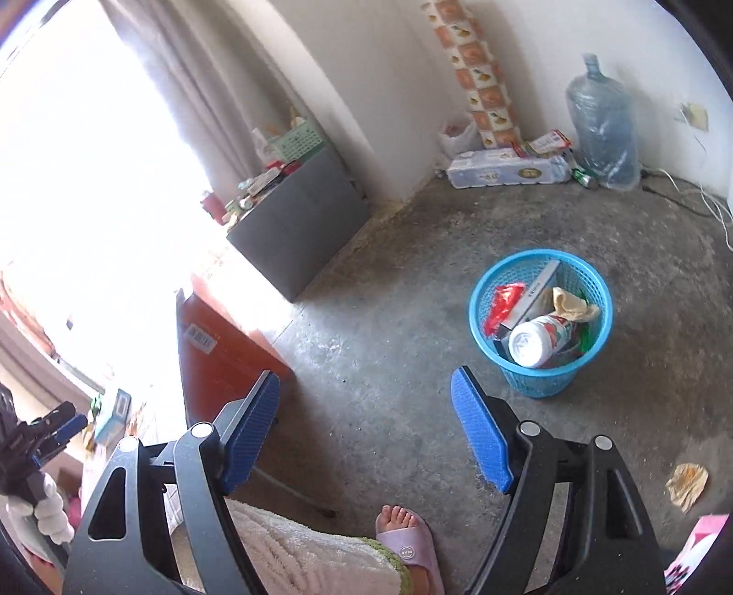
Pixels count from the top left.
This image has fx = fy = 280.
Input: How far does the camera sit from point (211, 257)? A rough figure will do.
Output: 74 in
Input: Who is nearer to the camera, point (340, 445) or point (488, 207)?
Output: Point (340, 445)
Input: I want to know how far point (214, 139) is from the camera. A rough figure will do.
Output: 40 in
